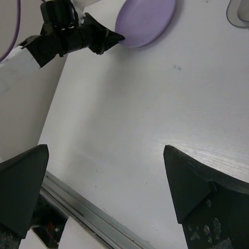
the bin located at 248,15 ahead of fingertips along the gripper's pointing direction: 26.3 centimeters
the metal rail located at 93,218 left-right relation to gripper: left
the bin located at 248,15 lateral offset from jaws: right: 22.4 centimeters
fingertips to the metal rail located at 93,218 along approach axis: 6.8 centimeters
